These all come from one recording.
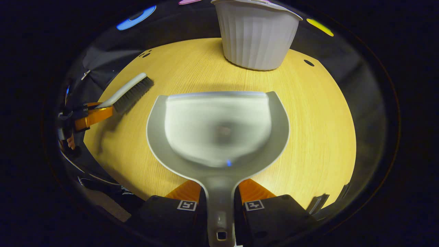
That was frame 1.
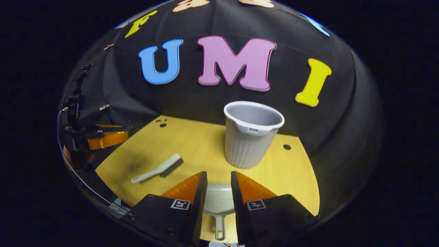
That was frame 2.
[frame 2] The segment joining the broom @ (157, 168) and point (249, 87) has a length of 57.3cm.
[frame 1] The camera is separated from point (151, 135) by 14.0cm.
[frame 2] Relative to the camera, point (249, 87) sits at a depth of 49.1cm.
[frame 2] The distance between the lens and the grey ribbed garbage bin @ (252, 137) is 31.7cm.
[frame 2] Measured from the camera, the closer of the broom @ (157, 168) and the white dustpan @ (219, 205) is the white dustpan.
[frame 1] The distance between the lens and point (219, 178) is 11.7cm.
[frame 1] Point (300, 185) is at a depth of 14.0cm.
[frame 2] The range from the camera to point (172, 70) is 49.3cm.
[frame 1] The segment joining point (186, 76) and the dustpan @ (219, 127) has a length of 19.5cm.
